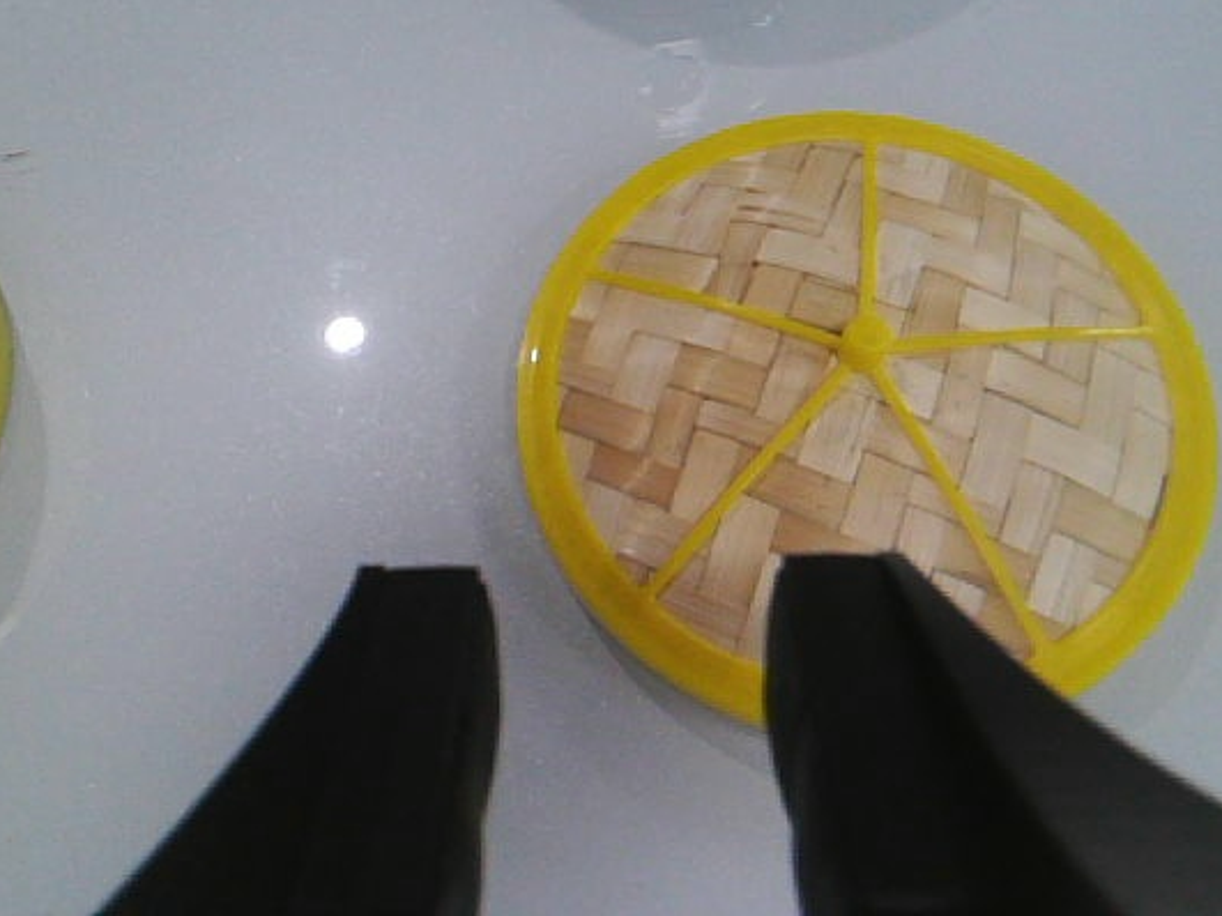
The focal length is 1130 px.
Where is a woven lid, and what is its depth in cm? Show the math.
Location: (836, 330)
Opposite edges: (524, 441), (1205, 377)
Span in pixels = sqrt((1205 - 524)**2 + (441 - 377)**2) = 684 px
Actual span ~ 21.7 cm
Depth = focal length * actual span / span in pixels = 1130 * 21.7 / 684 = 35.8 cm
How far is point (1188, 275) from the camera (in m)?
0.402
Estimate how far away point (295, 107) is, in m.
0.458
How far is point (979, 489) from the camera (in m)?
0.334
